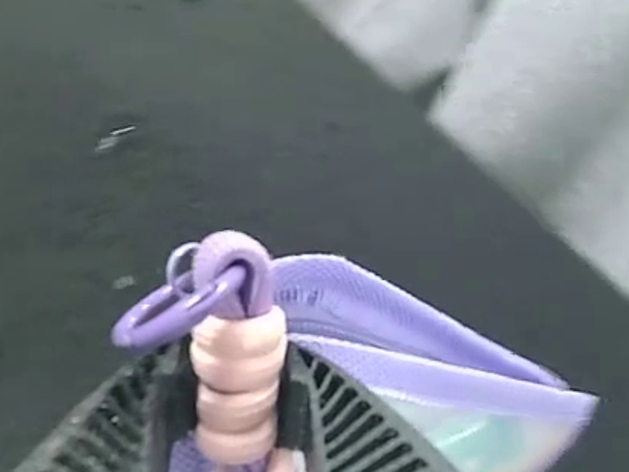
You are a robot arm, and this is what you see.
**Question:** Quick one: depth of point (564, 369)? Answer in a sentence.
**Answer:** The scene depth at point (564, 369) is 0.366m.

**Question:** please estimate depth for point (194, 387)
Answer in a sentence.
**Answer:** Measured from the camera, point (194, 387) is 0.121m away.

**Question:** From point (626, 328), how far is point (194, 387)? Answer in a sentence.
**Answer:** In the real scene, point (626, 328) and point (194, 387) are separated by 0.339m, point to point.

